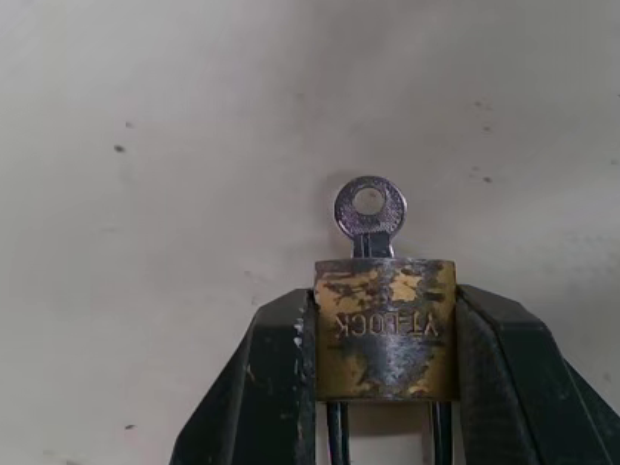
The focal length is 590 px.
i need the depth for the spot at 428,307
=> 91mm
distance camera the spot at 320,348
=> 91mm
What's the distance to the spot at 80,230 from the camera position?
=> 118mm
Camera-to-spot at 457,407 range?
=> 92mm
